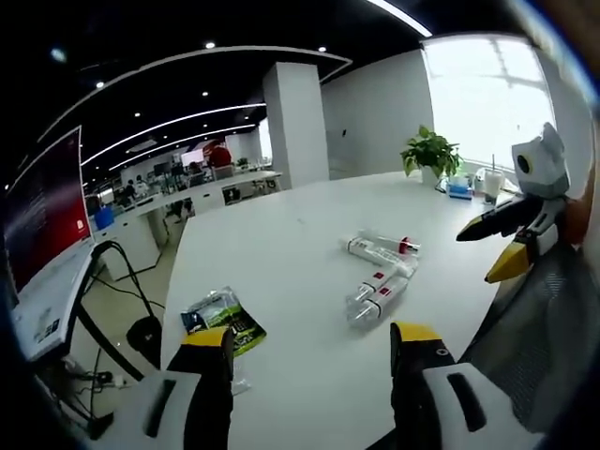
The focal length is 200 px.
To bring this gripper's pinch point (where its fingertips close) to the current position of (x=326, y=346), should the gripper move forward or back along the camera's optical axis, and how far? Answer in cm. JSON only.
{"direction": "forward", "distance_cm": 11.1}

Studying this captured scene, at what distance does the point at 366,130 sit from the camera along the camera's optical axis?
2.80 m

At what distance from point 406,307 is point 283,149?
284.9 centimetres

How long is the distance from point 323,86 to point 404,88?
1840 mm

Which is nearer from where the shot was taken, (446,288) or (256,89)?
(446,288)

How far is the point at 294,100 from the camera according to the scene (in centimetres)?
236.8

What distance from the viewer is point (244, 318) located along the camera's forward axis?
28.9 centimetres

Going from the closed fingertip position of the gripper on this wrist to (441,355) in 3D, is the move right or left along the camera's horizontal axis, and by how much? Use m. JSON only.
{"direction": "right", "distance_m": 0.063}

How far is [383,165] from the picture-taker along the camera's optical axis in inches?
109.62

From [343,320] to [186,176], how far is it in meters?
4.37

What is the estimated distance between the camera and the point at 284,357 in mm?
224

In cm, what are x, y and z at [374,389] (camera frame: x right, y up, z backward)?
(7.3, -17.2, -16.5)

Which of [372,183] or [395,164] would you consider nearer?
[372,183]

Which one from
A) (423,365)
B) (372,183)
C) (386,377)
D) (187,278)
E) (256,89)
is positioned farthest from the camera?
(256,89)

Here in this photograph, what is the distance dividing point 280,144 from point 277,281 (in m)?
2.76

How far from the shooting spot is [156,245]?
7.132 ft

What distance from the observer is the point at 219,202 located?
2175 millimetres

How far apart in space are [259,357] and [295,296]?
0.433ft

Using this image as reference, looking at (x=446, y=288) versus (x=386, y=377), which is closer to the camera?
(x=386, y=377)

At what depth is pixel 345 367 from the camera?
202 millimetres

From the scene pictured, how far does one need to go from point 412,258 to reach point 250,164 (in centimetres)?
529.3

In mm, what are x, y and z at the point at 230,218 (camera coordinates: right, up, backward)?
(-347, 79, -817)

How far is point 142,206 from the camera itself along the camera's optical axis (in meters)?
2.25

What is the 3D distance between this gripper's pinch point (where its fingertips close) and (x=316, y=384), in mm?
135

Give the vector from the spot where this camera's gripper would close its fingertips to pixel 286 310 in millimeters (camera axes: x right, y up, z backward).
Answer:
(-35, -70, -182)

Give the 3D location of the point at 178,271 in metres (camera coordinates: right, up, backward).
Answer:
(-0.359, -0.094, -0.453)

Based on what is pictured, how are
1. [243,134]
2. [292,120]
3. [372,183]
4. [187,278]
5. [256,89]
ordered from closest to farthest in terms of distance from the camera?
[187,278], [372,183], [292,120], [256,89], [243,134]
